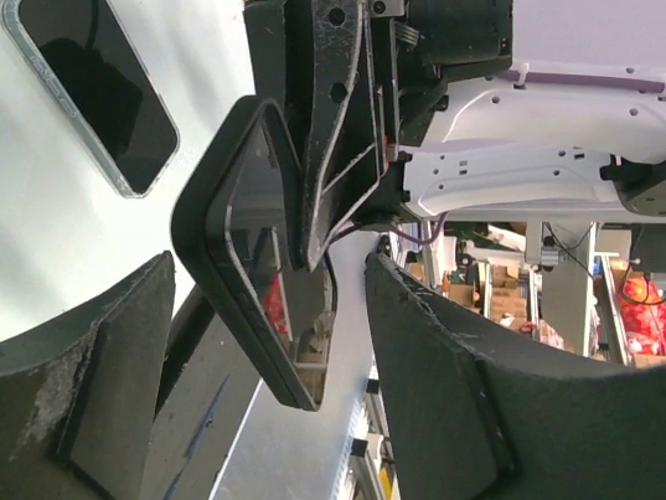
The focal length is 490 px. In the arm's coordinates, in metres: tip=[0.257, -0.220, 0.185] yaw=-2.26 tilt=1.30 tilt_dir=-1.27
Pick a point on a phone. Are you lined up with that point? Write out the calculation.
Phone: at (63, 22)
Spot straight below the gripper: (229, 262)
Error right in the image ~ 0.061 m, ignoring height (the point only appears left of the landing spot because of the viewpoint)
Error up in the image ~ 0.134 m
Image right, in the arm's axes = (cos(yaw), sin(yaw)) = (cos(-2.26), sin(-2.26)) = (-0.636, -0.772)
Image up, in the arm's axes = (-sin(yaw), cos(yaw)) = (0.772, -0.636)
Move = error right * image right + error up * image up = 0.061 * (-0.636, -0.772) + 0.134 * (0.772, -0.636) = (0.065, -0.132) m
New position = tip + move = (0.257, -0.220) + (0.065, -0.132) = (0.322, -0.352) m
Length of the move = sqrt(0.065**2 + (-0.132)**2) = 0.147 m
Lined up (within 0.02 m)? 0.147 >= 0.02, so no
